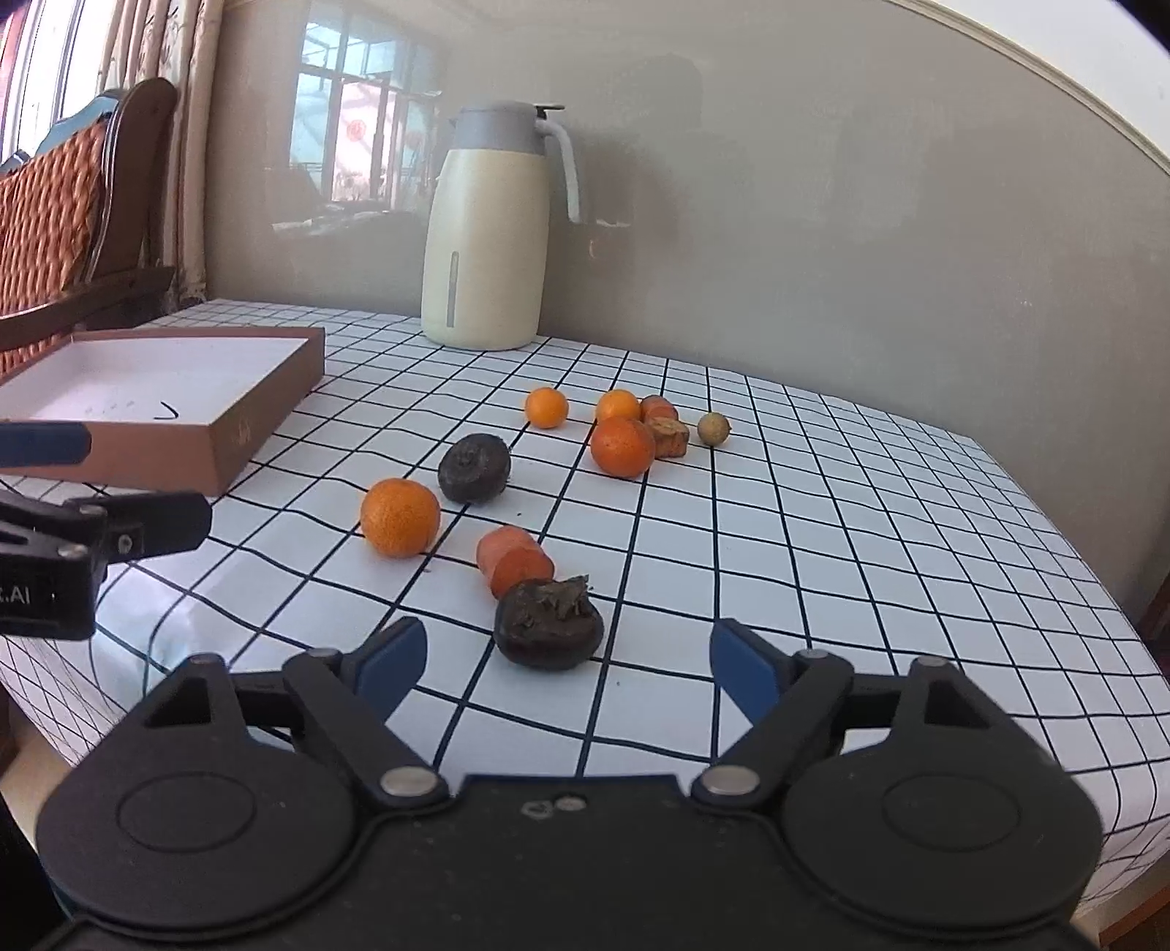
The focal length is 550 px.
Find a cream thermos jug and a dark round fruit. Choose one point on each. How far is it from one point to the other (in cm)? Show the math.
Cream thermos jug: pixel (491, 227), depth: about 49.7 cm
Dark round fruit: pixel (474, 467), depth: about 30.0 cm
Offset across the image: about 25.4 cm
Depth offset = 49.7 - 30.0 = 19.7 cm
Straight-line distance = sqrt(offset across the image^2 + depth offset^2) = sqrt(25.4^2 + 19.7^2) = 32.1 cm
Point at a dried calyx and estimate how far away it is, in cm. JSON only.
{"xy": [563, 599], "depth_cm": 21.1}
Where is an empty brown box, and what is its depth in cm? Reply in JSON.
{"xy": [242, 432], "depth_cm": 29.8}
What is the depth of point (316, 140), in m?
0.601
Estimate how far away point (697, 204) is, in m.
0.562
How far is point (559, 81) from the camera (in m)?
0.519
